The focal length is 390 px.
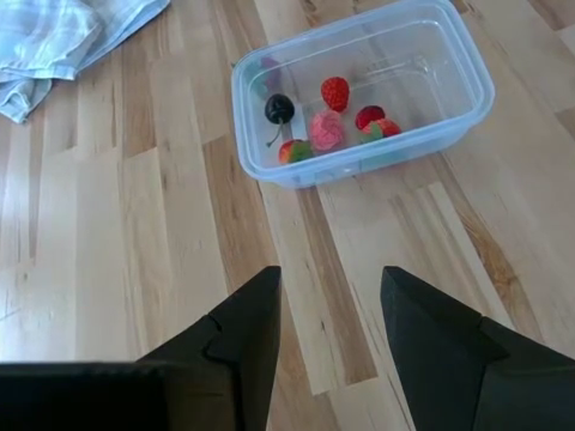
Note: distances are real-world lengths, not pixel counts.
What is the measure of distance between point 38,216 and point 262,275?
367 millimetres

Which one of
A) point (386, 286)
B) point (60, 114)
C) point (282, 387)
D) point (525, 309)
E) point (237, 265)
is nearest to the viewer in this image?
point (386, 286)

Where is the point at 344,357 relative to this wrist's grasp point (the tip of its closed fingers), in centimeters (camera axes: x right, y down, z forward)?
(2.2, 7.2, 14.0)

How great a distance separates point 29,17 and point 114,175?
256 millimetres

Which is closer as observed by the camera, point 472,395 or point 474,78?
point 472,395

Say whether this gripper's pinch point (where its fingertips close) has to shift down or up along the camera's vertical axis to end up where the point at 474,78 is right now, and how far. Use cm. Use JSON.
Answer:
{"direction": "up", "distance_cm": 10.8}

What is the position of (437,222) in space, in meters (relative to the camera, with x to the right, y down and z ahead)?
(0.104, 0.005, 0.264)

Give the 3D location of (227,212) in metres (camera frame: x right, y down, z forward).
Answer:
(-0.049, -0.002, 0.319)

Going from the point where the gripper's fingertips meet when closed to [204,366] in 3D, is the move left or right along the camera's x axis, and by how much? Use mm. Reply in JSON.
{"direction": "left", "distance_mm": 26}

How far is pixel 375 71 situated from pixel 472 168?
0.120 metres

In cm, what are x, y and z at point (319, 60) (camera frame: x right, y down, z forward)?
(2.8, -13.5, 33.8)

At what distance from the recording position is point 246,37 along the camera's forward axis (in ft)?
1.299

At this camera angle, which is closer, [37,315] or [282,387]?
[282,387]

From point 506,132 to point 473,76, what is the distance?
5.7 centimetres

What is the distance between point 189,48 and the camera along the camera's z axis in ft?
1.367

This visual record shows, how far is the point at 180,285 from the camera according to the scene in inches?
12.01

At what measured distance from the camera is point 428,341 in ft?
0.248

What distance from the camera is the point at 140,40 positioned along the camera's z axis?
448mm

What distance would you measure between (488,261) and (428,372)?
19.8 centimetres

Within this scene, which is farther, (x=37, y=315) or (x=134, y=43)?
(x=134, y=43)

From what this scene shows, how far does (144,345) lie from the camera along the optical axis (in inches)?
11.57

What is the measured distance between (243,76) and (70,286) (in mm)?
229

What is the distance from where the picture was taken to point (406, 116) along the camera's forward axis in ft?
0.992

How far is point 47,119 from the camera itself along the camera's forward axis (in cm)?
44.0

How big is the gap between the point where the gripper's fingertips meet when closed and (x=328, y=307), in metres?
0.162

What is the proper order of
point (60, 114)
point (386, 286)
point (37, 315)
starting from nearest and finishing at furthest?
point (386, 286) → point (37, 315) → point (60, 114)

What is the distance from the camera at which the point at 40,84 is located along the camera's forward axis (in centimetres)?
45.5
